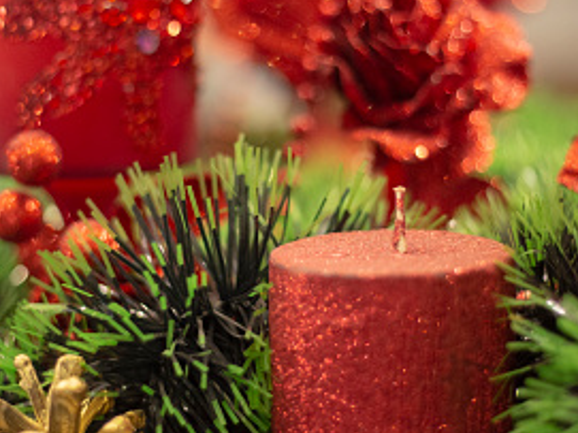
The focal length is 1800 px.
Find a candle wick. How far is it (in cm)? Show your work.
Location: (399, 222)
Edges: (397, 188), (399, 252)
Apparent span = √((399 - 397)² + (252 - 188)²) = 64 px
True span ≈ 1.8 cm
Distance = focal length × true span / apparent span = 1800 × 1.8 / 64 = 50.6 cm
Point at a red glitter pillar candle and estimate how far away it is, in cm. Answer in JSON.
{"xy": [389, 380], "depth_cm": 48.1}
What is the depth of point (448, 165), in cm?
64.3
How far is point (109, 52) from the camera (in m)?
0.605
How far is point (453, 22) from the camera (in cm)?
65.5
